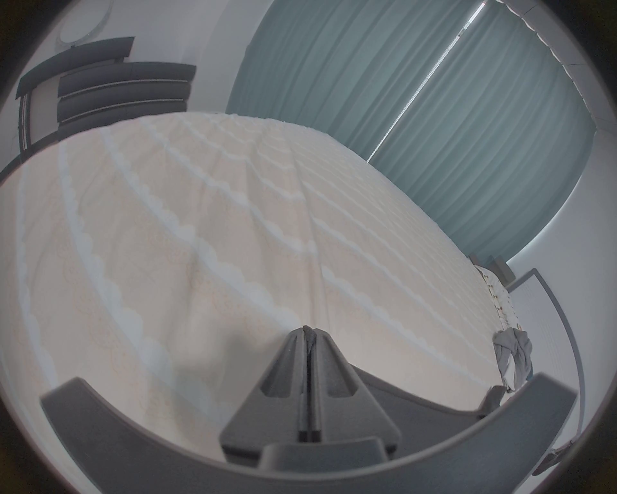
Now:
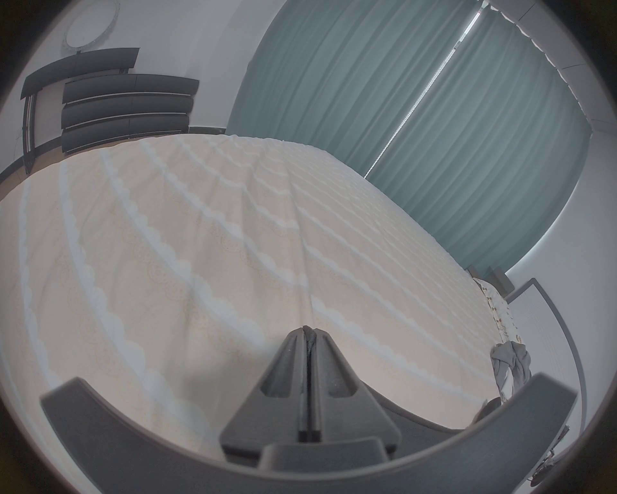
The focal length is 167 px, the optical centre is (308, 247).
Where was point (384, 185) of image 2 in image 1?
[386, 170]
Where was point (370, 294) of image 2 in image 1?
[377, 268]
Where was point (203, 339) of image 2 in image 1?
[208, 304]
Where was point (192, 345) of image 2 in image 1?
[194, 311]
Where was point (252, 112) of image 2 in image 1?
[251, 97]
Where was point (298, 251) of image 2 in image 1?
[305, 220]
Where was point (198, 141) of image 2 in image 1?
[199, 119]
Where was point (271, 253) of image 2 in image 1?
[278, 222]
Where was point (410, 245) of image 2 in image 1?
[413, 227]
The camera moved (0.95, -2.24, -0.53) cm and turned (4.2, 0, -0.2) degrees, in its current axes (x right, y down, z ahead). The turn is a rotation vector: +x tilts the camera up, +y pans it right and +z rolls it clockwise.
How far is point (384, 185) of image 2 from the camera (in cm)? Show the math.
In image 1: (386, 170)
Lens distortion: too large to triangulate
Depth by eye ≈ 132.1 cm
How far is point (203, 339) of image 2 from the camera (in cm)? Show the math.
In image 1: (208, 304)
Lens distortion: too large to triangulate
Depth by eye ≈ 10.3 cm
